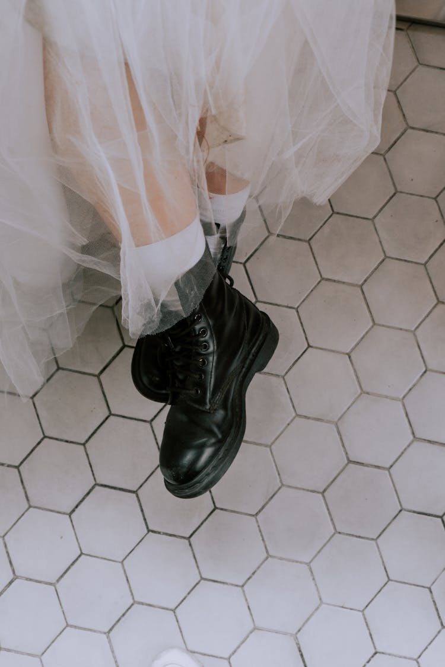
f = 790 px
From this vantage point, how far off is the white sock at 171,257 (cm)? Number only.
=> 81.8
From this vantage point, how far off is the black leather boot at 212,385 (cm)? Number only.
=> 100.3
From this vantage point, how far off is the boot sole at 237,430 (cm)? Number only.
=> 105.4
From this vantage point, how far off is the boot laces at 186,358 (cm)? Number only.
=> 100.2
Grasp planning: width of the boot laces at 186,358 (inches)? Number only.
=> 2.0
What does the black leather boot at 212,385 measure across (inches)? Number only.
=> 3.9
